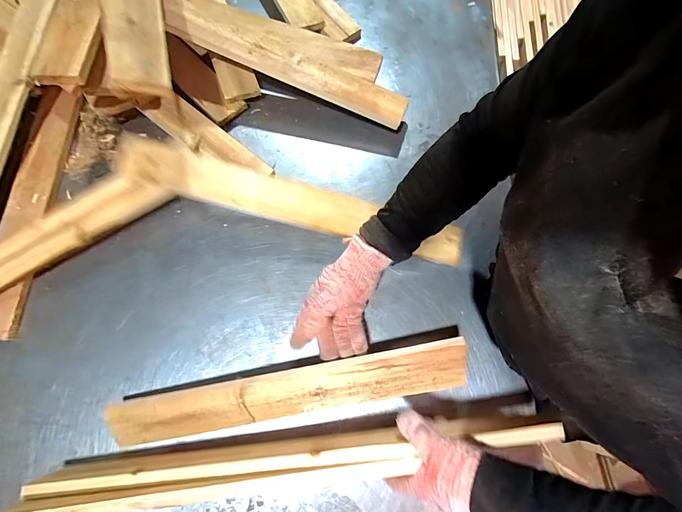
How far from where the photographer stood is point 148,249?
0.54 metres

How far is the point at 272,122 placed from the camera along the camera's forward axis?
1.948 ft

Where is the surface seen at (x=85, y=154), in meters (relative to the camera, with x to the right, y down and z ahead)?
(-0.420, -0.167, 0.567)

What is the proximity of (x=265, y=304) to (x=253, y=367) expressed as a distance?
3.53 inches

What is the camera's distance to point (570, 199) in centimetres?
19.4

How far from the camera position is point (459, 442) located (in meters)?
0.35

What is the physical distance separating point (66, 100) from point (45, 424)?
1.641 ft

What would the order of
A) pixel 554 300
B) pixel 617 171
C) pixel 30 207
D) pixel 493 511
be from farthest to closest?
pixel 30 207 → pixel 493 511 → pixel 554 300 → pixel 617 171

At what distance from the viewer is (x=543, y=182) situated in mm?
206

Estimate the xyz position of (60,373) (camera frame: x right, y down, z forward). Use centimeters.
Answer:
(-39.5, 16.6, 48.6)

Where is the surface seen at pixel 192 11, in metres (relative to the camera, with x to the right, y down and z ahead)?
(-0.228, -0.375, 0.530)

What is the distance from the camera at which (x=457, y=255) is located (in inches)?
20.43

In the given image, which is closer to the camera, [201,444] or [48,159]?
[201,444]

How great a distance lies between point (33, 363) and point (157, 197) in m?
0.29

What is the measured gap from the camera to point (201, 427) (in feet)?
1.44

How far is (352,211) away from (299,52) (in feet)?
0.91

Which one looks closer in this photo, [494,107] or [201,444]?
[494,107]

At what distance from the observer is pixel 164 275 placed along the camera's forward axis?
0.52 meters

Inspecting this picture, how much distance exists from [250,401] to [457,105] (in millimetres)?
566

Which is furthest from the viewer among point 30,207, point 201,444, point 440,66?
point 440,66

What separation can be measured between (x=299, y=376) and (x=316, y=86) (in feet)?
1.40

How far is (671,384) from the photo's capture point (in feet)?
0.52
